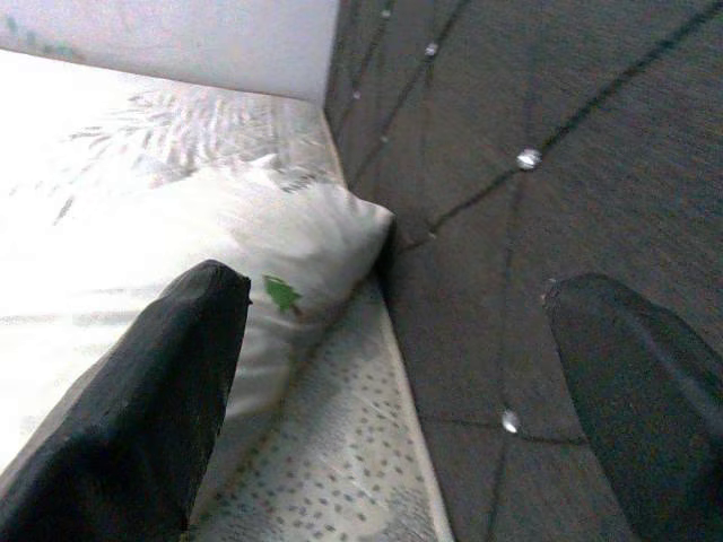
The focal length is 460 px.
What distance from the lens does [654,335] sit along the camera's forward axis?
0.234 feet

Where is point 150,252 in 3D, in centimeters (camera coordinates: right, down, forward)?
(-21.0, -1.6, 45.5)

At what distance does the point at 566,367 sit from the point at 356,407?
0.482 meters

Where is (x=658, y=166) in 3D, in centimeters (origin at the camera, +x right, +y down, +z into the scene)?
(15.6, -5.4, 24.2)

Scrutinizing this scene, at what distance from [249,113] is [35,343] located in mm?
942

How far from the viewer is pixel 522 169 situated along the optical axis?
1.204 ft

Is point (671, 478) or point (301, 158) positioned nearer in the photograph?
point (671, 478)

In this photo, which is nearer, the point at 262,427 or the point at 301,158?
the point at 262,427

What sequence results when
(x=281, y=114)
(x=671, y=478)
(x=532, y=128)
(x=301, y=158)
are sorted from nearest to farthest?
(x=671, y=478), (x=532, y=128), (x=301, y=158), (x=281, y=114)

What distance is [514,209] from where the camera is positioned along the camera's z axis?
0.374m

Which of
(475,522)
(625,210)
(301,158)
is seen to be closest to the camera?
(625,210)

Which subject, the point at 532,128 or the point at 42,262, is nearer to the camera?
the point at 532,128

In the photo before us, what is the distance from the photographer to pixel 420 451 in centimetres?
52.4

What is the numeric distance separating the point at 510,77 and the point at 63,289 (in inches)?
16.85

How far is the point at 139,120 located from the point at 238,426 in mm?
868

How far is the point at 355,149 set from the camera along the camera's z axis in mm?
929

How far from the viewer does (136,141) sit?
94.8 centimetres

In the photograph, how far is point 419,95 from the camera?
0.607 m

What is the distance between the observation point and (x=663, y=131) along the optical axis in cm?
24.0

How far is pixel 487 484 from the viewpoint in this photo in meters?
0.402

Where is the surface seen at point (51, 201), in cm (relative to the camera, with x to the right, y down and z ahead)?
(-50.6, -10.9, 74.5)

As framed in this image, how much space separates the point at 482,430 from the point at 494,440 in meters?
0.021

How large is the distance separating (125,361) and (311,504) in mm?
448
